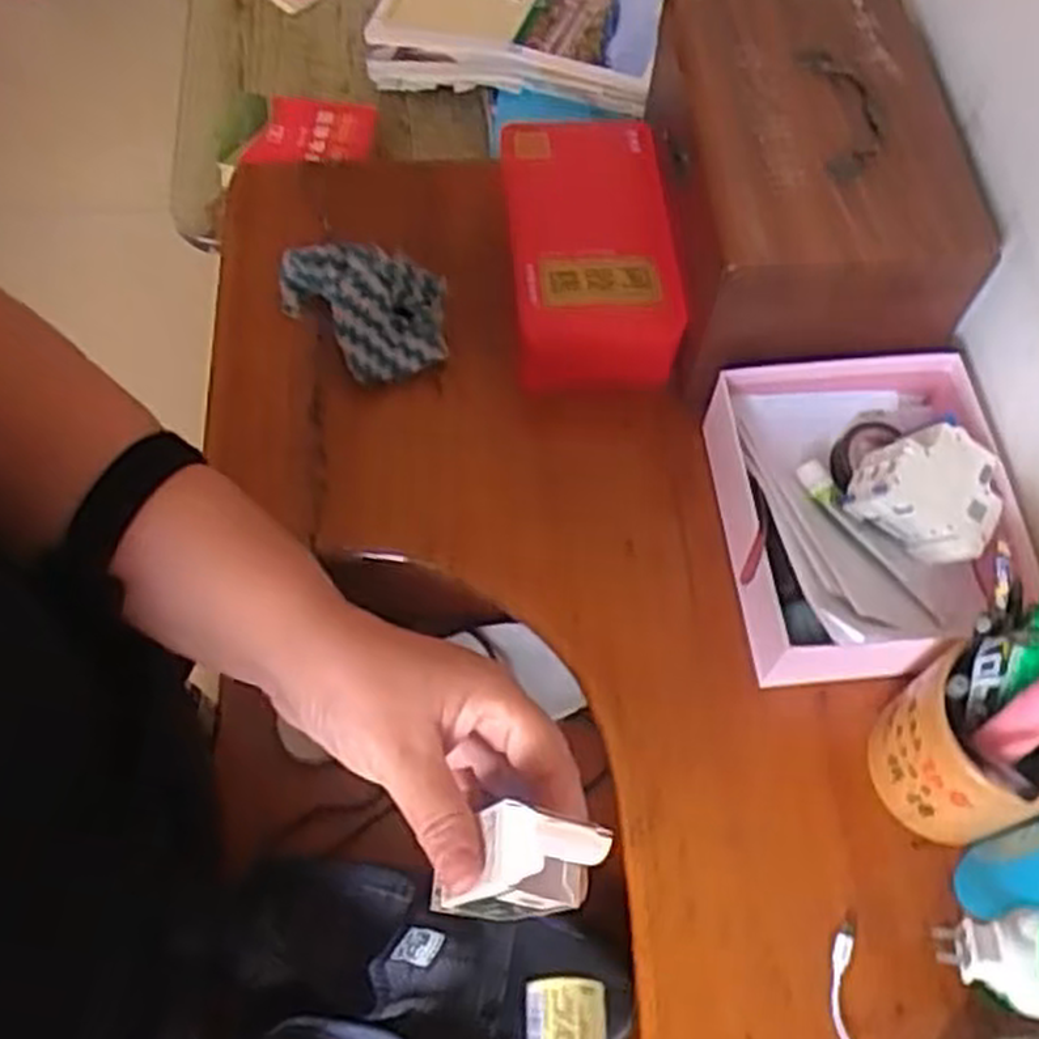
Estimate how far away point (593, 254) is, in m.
0.73
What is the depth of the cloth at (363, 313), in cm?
74.5
